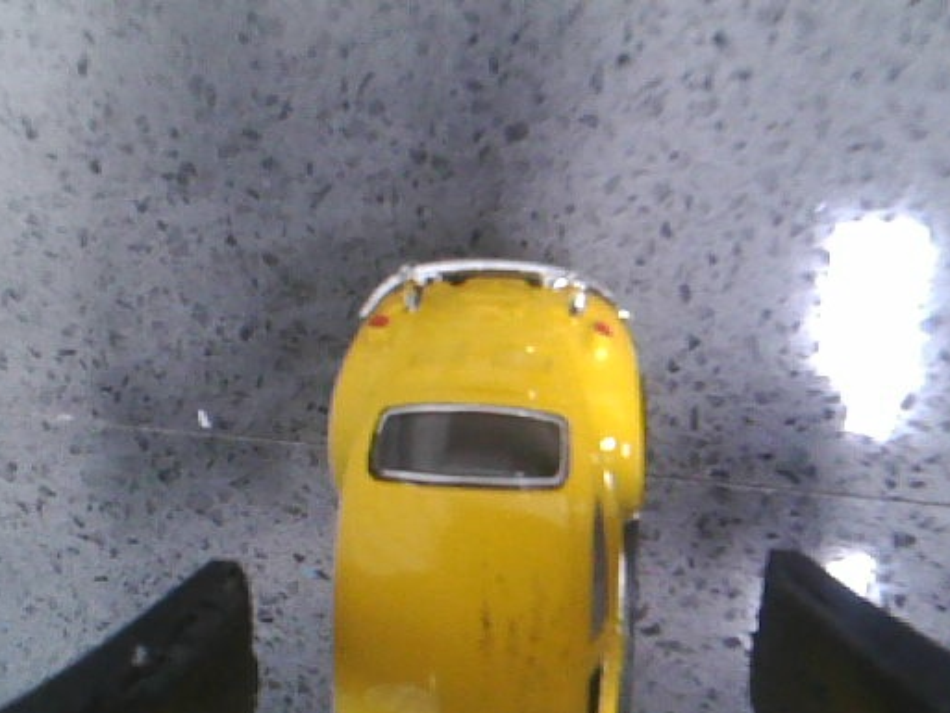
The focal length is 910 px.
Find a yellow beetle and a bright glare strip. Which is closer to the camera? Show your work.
Yellow beetle: at (487, 443), depth ≈ 11.6 cm
Bright glare strip: at (875, 286), depth ≈ 13.6 cm
Compare the depths: 11.6 < 13.6
Closer: yellow beetle
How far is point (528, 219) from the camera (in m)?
0.141
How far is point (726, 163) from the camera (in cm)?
13.6
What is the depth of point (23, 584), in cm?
16.7
